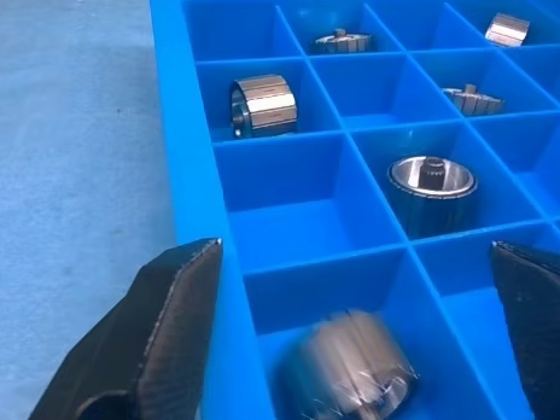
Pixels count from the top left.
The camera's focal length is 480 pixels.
Which one is less deep in the scene, the spot at <525, 219> or the spot at <213, 185>? the spot at <213, 185>
Estimate, in the real 3D scene, the distance from the spot at <213, 185> to the spot at <69, 35>. approximately 197mm
I need to know: is the spot at <59, 307> over 63mm from the camera? Return a boolean. true
Camera-wise, the spot at <513, 9> or the spot at <427, 287>, which is closer? the spot at <427, 287>
Estimate how far from the lens the spot at <69, 35> is. approximately 267mm
From this vantage point, how far off is the spot at <145, 153>? approximately 204mm
Next, the distance between the spot at <145, 153> and the spot at <427, 287>. approximately 132mm
